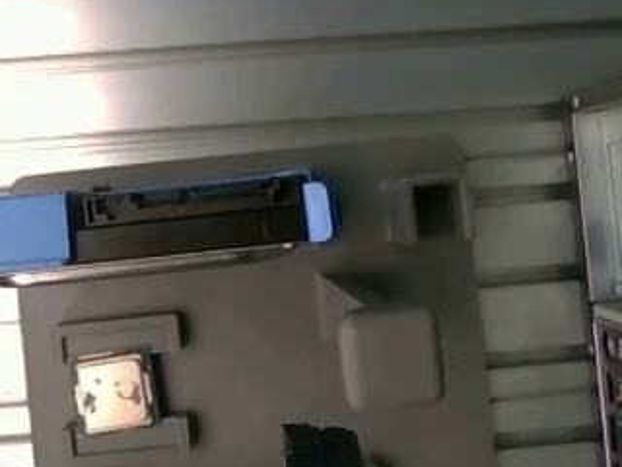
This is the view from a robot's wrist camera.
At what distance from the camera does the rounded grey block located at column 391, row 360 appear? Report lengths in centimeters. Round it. 23 cm
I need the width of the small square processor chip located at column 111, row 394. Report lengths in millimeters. 36 mm
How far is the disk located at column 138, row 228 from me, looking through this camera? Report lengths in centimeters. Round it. 22 cm
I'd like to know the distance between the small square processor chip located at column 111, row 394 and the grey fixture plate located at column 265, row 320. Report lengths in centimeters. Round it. 8 cm
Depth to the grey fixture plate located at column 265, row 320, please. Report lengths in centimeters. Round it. 37 cm
